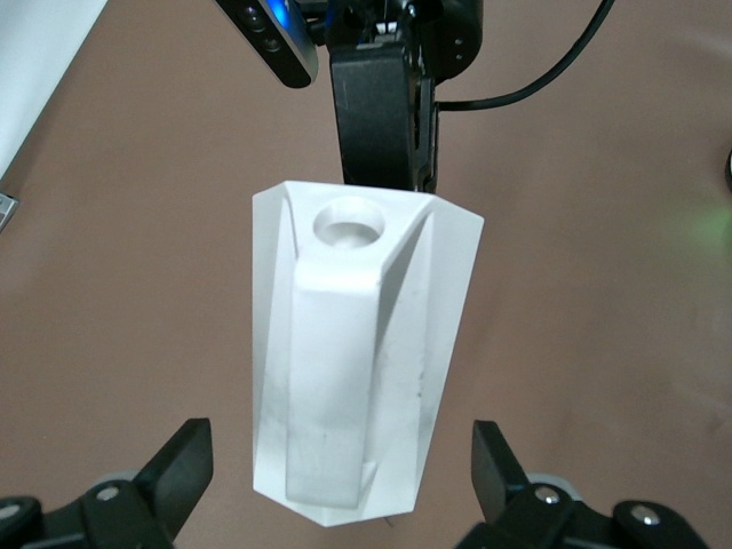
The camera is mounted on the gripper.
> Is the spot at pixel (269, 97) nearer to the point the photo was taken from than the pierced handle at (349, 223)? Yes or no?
No.
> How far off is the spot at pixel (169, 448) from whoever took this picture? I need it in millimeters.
127
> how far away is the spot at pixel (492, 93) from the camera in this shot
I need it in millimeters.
642
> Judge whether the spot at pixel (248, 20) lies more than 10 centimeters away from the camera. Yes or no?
Yes.
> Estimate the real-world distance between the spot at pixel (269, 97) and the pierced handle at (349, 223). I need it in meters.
0.561
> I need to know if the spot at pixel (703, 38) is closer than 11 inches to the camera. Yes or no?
No.
